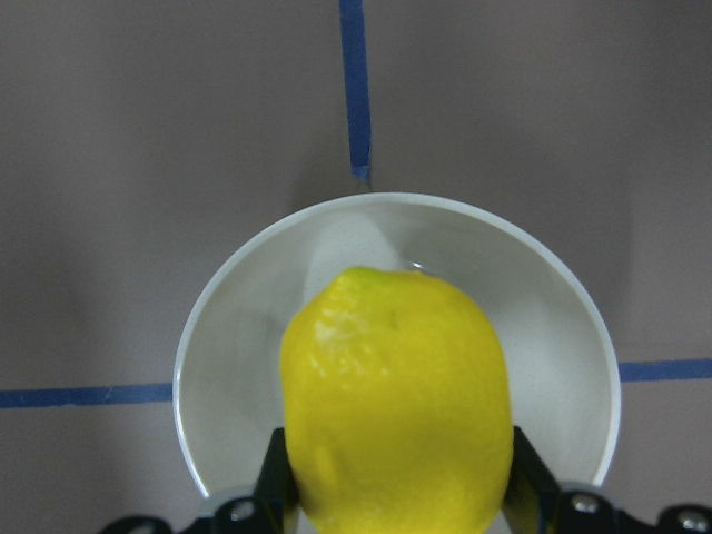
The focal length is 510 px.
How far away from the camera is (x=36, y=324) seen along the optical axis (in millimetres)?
258

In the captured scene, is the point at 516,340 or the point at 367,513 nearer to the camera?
the point at 367,513

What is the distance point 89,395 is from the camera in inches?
10.43

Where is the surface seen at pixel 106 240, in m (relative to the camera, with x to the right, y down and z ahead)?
(-0.122, -0.011, 0.245)

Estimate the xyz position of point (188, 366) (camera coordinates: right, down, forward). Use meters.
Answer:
(-0.060, 0.036, 0.179)

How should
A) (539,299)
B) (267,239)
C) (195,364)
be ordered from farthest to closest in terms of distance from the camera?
(539,299) > (195,364) > (267,239)

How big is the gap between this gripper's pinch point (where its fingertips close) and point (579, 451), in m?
0.073

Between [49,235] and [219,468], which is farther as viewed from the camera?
[49,235]

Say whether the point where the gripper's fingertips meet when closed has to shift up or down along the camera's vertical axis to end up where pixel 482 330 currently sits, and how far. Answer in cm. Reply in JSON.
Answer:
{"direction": "up", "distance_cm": 4.3}

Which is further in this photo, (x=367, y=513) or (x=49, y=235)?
(x=49, y=235)

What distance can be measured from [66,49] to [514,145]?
201 millimetres

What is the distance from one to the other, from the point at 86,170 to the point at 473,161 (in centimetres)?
17.7

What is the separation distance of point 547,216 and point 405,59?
0.299 feet

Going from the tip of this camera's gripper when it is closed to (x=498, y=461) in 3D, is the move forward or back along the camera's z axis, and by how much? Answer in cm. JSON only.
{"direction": "back", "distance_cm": 3.1}

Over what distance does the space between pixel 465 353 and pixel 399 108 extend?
0.130 meters

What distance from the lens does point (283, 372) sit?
0.451ft

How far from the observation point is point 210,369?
192 millimetres

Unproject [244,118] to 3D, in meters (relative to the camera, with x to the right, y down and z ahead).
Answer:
(-0.052, -0.064, 0.227)

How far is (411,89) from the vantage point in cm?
21.8

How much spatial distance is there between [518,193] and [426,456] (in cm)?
13.9

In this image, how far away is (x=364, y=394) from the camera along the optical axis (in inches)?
4.68

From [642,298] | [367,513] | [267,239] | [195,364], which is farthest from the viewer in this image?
[642,298]

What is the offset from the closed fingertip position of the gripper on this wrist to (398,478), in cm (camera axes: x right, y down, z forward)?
(-0.2, -0.9, -3.9)

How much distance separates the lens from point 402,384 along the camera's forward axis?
11.9 centimetres

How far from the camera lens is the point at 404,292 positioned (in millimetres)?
130

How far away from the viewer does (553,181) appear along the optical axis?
222 mm

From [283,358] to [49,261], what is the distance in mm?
175
